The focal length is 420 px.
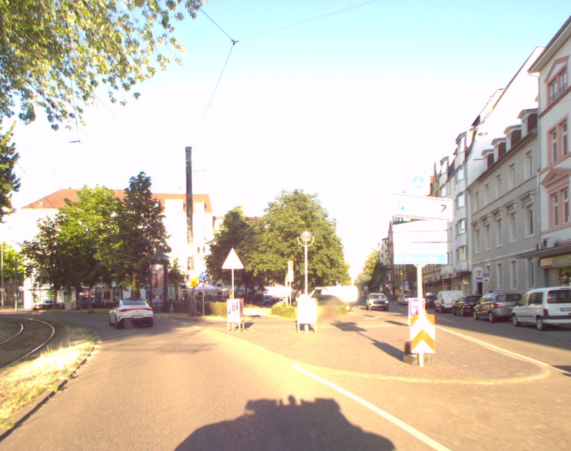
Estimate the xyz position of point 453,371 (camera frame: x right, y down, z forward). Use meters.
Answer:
(3.05, 2.74, 8.19)

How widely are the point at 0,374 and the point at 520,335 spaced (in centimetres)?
1724

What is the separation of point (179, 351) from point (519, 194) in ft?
101

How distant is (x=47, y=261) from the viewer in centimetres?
4753

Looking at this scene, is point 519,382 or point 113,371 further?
point 113,371

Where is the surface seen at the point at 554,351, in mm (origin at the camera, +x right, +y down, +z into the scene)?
(6967, 3383, 12112)

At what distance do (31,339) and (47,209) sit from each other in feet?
206

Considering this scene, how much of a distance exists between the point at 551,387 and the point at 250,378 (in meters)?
4.85

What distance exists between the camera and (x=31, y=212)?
6781cm

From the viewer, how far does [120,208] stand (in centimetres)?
3728

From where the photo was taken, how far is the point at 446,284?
53.4 meters

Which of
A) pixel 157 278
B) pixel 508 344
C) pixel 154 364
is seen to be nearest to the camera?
pixel 154 364

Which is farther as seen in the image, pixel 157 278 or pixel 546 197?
pixel 157 278

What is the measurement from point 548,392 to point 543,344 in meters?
8.11

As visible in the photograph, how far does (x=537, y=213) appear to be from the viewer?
3108 centimetres

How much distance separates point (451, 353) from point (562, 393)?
415 cm

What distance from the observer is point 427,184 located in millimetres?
9215

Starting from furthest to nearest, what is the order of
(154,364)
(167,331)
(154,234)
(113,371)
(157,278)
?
1. (154,234)
2. (157,278)
3. (167,331)
4. (154,364)
5. (113,371)

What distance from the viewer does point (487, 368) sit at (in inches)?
341

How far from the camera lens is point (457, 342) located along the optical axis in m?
13.3

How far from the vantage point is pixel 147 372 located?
8.00 metres

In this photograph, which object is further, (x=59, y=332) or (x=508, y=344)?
(x=59, y=332)

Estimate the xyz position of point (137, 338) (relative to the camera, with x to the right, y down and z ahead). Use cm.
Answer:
(-559, 415, 1486)
